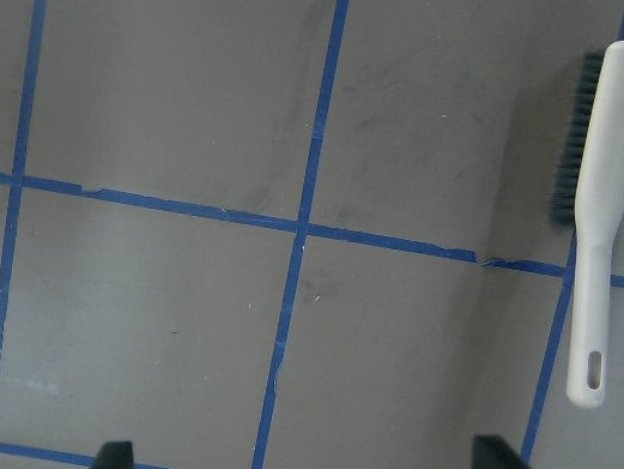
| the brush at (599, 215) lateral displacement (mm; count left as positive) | -242 |
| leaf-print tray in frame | no |
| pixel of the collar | not in view |
